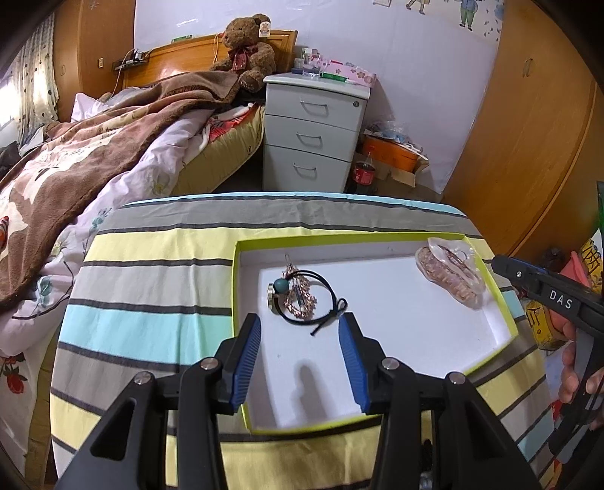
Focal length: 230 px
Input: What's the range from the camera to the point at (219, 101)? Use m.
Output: Approximately 0.692 m.
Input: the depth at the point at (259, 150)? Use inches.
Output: I'd estimate 37.9 in.
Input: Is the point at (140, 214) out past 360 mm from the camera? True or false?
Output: false
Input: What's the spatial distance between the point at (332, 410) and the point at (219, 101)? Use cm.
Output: Best guess: 95.2 cm.
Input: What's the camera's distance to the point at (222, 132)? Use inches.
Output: I'd estimate 27.3 in.
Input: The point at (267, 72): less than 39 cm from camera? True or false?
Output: false
